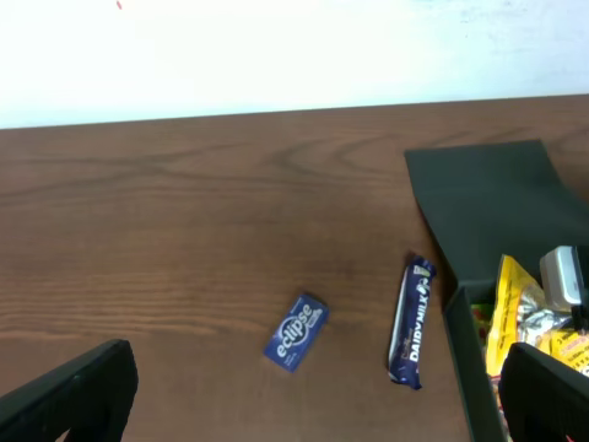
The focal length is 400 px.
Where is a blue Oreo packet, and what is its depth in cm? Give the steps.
Position in the image: (300, 329)
Edges: (277, 363), (317, 300)
Span in pixels = sqrt((317 - 277)**2 + (363 - 300)**2) = 75 px
Actual span ~ 7.8 cm
Distance = focal length * actual span / span in pixels = 400 * 7.8 / 75 = 41.6 cm
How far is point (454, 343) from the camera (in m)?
0.426
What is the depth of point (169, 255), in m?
0.514
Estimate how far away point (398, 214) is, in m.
0.528
